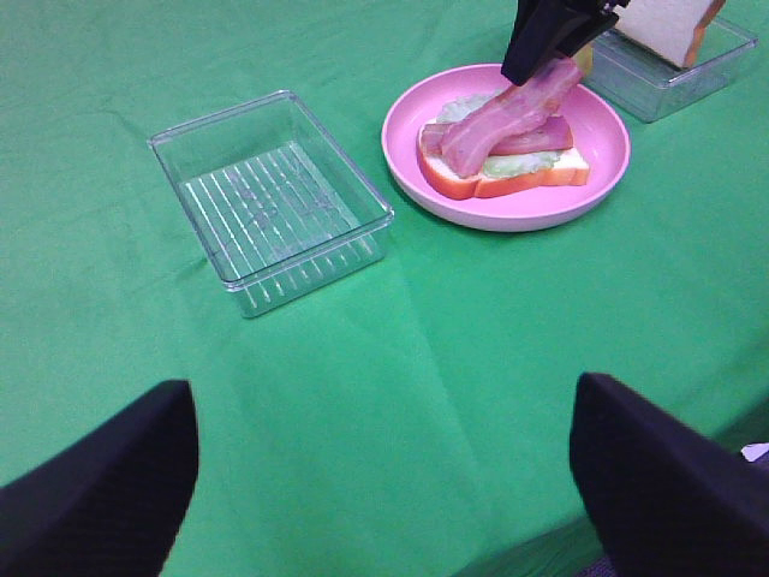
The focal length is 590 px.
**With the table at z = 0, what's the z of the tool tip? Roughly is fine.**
0.24 m

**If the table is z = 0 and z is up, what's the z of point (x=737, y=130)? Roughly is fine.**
0.00 m

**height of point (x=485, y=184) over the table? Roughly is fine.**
0.02 m

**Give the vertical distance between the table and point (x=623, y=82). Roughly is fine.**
0.02 m

